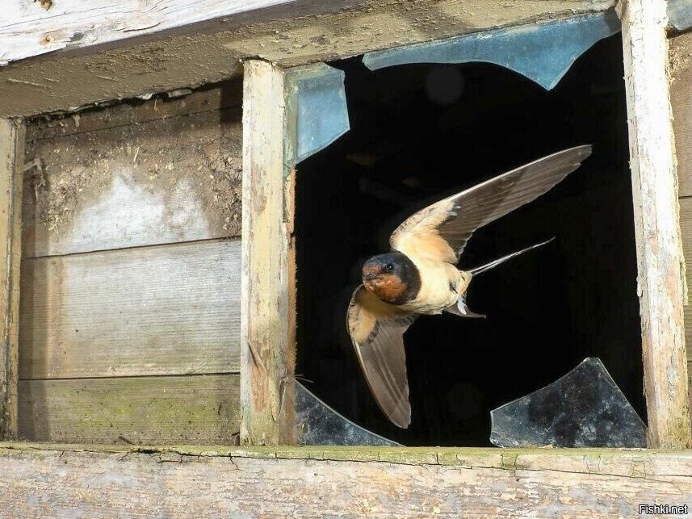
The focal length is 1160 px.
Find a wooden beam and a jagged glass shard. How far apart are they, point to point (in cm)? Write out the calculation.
Wooden beam: pixel (266, 263), depth ≈ 88.2 cm
Jagged glass shard: pixel (513, 46), depth ≈ 86.7 cm
Gap in the image plane ≈ 24.5 cm
Depth gap = 88.2 - 86.7 = 1.5 cm
Distance = sqrt(gap in the image plane^2 + depth gap^2) = sqrt(24.5^2 + 1.5^2) = 24.5 cm
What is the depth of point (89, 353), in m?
1.00
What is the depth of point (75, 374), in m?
1.00
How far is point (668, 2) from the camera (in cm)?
82.7
